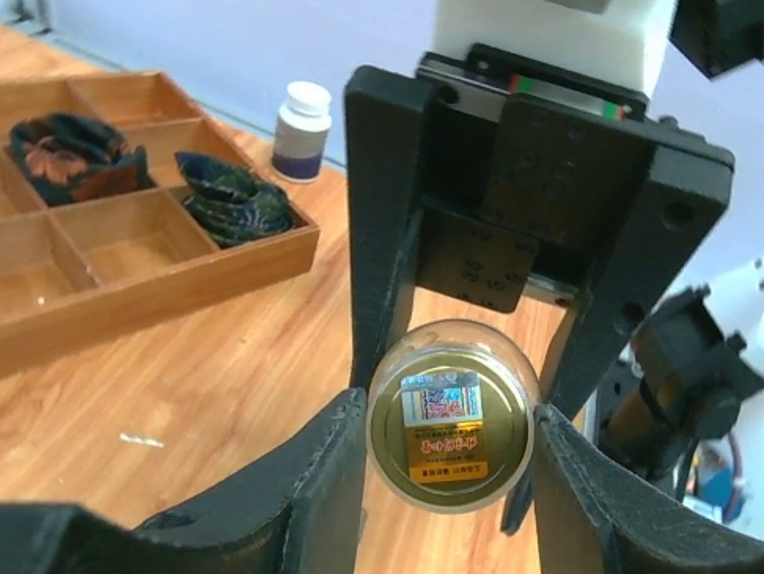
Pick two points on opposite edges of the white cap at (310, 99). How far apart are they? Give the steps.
True size ≈ 4.0 cm
Opposite edges: (288, 99), (330, 99)
Size in the image = 330 − 288 = 42 px
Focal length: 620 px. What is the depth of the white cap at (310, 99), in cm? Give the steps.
Depth = focal length × true size ÷ size in the image = 620 × 4.0 ÷ 42 = 59.0 cm
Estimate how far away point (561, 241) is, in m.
0.190
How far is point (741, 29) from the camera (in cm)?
20.6
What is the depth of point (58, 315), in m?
0.379
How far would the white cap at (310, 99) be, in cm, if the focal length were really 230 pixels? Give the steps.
Depth = focal length × true size ÷ size in the image = 230 × 4.0 ÷ 42 = 21.9 cm
